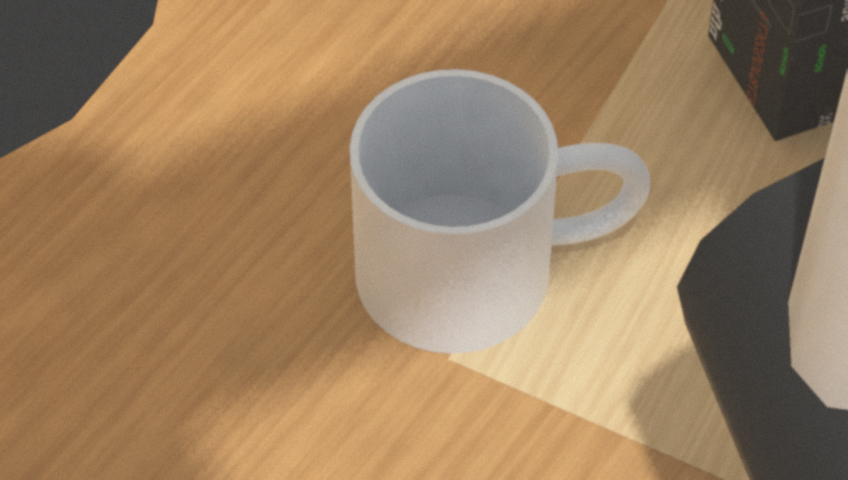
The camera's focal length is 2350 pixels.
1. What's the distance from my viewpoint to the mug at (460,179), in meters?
0.911 m
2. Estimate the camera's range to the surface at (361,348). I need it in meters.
0.883 m
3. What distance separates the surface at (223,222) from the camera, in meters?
0.917 m
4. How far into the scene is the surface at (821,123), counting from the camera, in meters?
0.941 m
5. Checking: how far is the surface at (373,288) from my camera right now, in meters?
0.871 m
